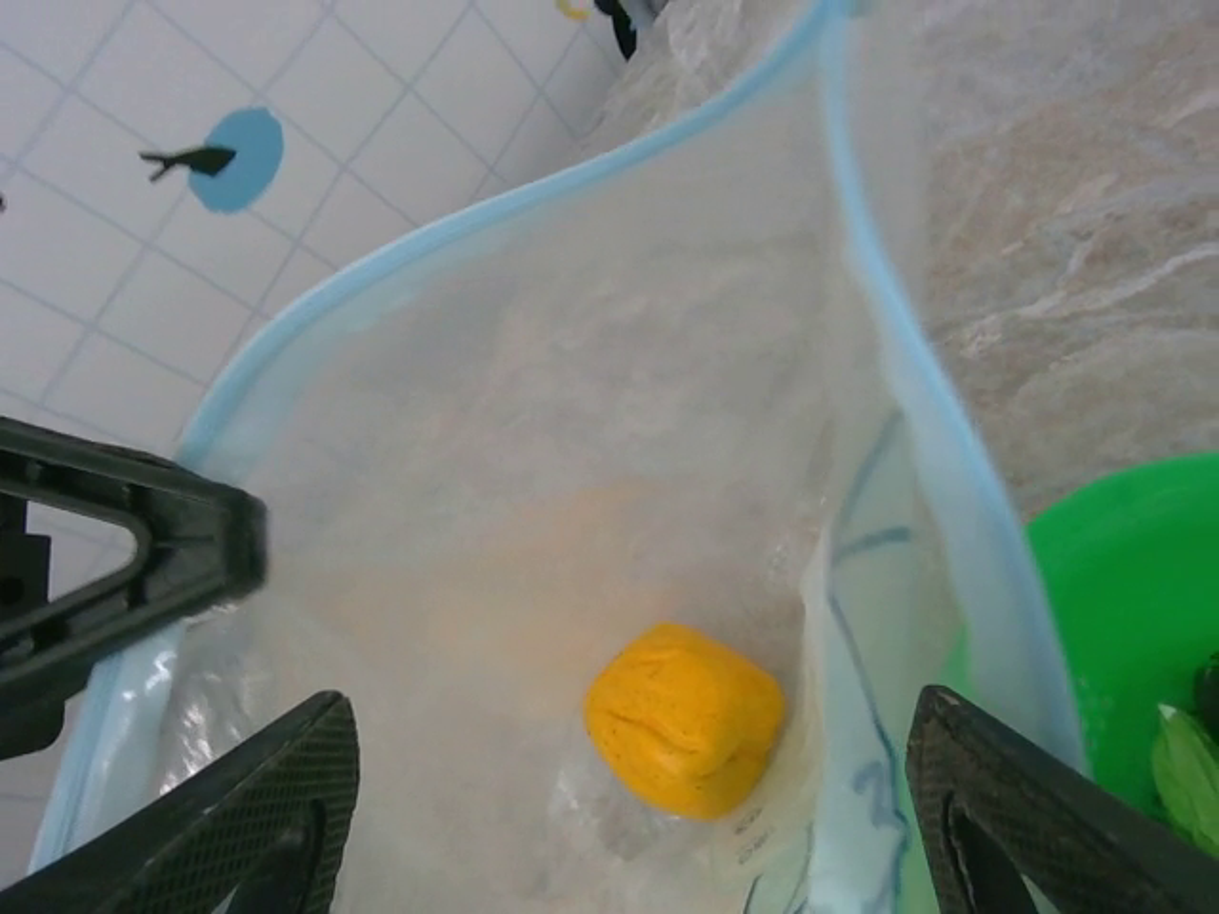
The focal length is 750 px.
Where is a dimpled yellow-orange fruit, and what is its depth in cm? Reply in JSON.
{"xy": [682, 718], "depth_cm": 28.4}
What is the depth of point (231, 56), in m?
0.520
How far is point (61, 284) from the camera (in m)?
0.499
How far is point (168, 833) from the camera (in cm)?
6.0
